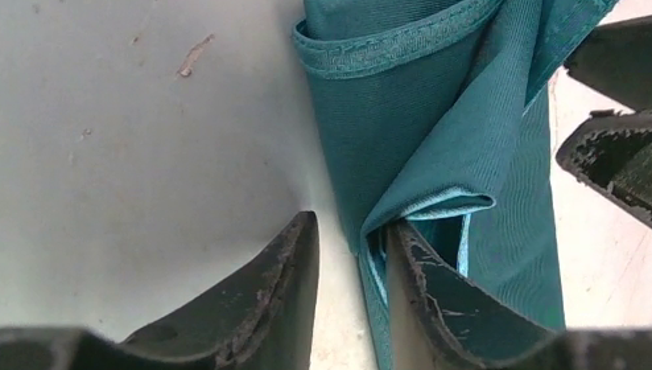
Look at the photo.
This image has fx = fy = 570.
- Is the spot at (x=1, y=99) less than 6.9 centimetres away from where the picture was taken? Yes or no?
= No.
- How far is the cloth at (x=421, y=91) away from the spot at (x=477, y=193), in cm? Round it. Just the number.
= 3
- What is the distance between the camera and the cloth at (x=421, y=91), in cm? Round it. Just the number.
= 14
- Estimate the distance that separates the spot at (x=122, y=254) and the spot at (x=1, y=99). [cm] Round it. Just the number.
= 4
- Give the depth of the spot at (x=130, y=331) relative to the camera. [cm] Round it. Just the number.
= 13
